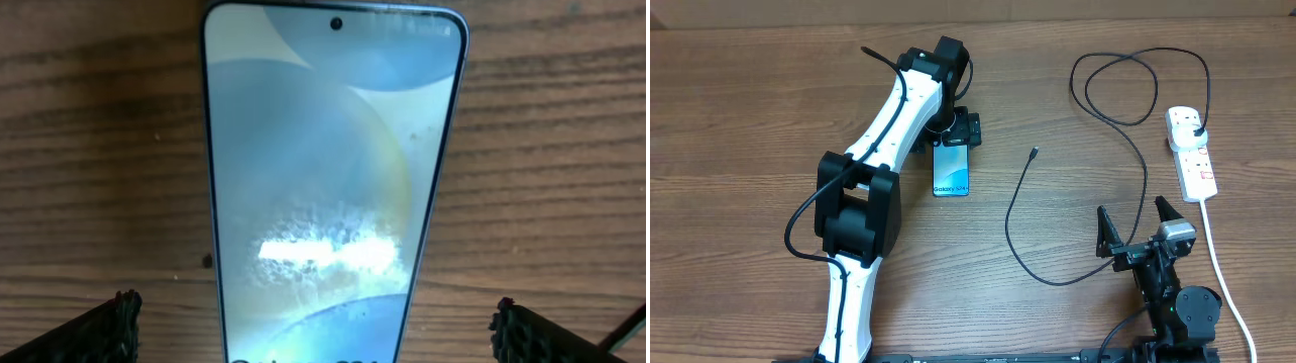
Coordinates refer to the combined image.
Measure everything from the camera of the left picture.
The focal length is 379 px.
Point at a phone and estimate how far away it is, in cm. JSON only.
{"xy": [319, 356], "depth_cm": 15.9}
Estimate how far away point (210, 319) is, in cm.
16.0
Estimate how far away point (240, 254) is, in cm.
13.4
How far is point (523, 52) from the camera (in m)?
0.116
